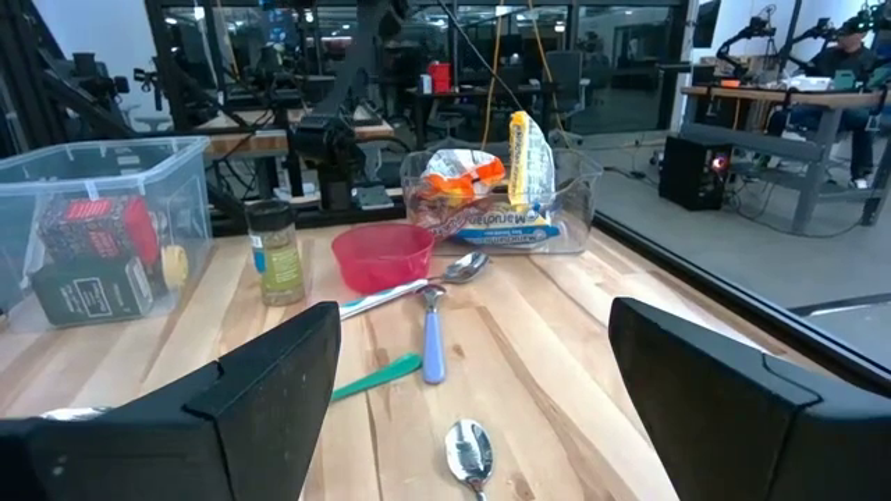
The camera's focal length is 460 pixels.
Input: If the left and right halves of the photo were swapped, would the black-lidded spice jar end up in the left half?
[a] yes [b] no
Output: [b] no
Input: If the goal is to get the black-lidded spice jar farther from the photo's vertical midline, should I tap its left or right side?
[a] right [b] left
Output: [a] right
